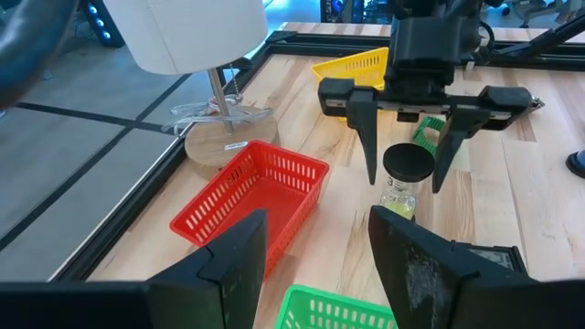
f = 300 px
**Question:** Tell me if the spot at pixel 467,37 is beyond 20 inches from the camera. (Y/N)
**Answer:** N

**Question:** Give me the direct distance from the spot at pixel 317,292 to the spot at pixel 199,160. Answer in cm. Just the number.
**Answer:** 24.9

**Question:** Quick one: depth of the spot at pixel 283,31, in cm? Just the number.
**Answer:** 72.9

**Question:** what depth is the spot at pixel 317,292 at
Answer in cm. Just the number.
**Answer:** 23.8

